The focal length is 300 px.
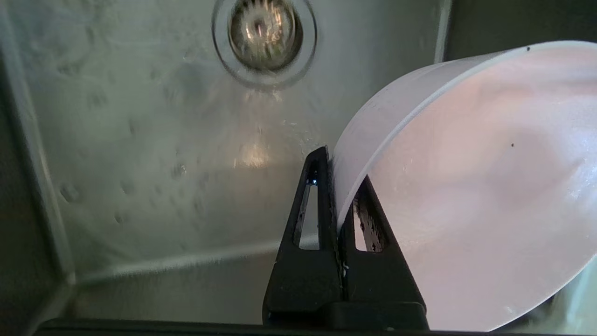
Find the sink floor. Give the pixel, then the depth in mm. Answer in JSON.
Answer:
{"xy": [140, 140], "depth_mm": 322}

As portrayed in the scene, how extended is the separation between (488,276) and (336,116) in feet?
0.823

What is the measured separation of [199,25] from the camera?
1.011 ft

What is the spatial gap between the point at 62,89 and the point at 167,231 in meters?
0.180

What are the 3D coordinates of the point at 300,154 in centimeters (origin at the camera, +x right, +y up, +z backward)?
(0.1, 2.2, -38.2)

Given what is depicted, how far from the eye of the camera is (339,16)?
34.9 cm

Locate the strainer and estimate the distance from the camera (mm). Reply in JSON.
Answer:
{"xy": [264, 35], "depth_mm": 330}

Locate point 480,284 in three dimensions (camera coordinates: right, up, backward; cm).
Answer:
(11.1, -6.9, -18.3)

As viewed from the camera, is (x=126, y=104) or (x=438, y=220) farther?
(x=126, y=104)

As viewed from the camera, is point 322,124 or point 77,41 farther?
point 322,124

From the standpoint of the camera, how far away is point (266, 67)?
341 millimetres

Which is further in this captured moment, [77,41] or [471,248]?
[77,41]

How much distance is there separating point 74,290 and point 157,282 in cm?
8.5

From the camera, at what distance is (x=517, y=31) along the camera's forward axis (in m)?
0.315

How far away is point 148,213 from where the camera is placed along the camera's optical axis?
0.345 m

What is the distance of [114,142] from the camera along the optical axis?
1.033 ft

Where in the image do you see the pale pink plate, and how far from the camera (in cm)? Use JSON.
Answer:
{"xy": [466, 210], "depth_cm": 19.5}

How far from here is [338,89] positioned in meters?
0.375

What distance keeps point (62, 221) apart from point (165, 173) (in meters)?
0.117

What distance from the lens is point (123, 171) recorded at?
0.326 meters
